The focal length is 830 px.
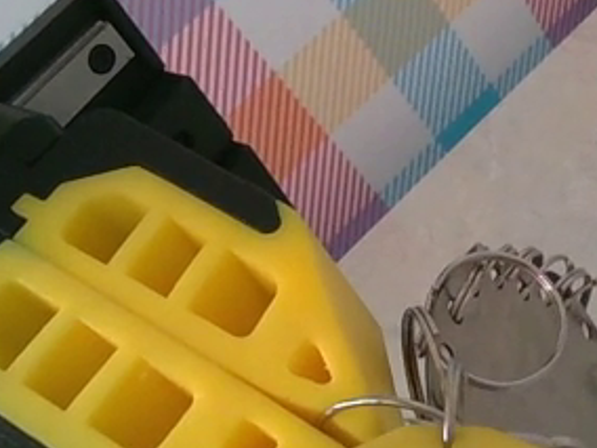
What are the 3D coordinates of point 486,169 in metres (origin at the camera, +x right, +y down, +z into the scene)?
(0.175, -0.050, 0.752)

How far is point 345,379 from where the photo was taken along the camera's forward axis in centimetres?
11.1

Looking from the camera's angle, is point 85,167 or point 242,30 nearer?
point 85,167

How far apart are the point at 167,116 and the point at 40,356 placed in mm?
71

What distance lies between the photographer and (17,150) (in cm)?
13.8

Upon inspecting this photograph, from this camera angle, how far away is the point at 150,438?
118mm

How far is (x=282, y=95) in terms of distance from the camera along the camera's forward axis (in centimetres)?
80.9

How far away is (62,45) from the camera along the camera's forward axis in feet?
0.546

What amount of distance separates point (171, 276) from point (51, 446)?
28 mm

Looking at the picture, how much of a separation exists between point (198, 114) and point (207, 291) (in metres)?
0.069

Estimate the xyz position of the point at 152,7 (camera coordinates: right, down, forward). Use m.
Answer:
(-0.127, -0.192, 0.746)

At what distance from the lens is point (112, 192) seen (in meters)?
0.131

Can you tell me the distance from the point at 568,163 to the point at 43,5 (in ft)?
1.514

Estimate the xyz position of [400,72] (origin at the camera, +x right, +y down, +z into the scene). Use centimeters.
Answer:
(10.6, -15.7, 84.3)

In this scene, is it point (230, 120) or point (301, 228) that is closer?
point (301, 228)

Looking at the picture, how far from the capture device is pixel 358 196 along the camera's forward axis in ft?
2.868

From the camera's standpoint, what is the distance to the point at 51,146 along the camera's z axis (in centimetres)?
13.8

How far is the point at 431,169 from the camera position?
81.3 centimetres

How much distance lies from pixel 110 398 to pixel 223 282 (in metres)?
0.021

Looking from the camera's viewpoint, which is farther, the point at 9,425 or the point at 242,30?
the point at 242,30

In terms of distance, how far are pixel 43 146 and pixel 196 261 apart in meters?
0.035
